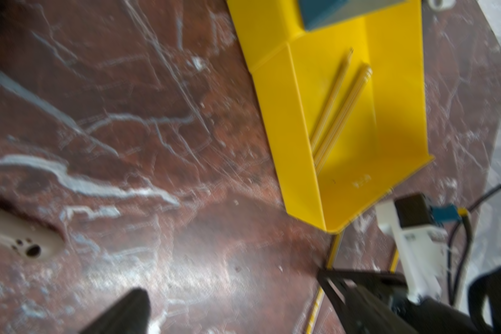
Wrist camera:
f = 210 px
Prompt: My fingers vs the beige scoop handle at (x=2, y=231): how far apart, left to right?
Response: 15cm left

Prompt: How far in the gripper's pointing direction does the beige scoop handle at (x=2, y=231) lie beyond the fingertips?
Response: 4cm

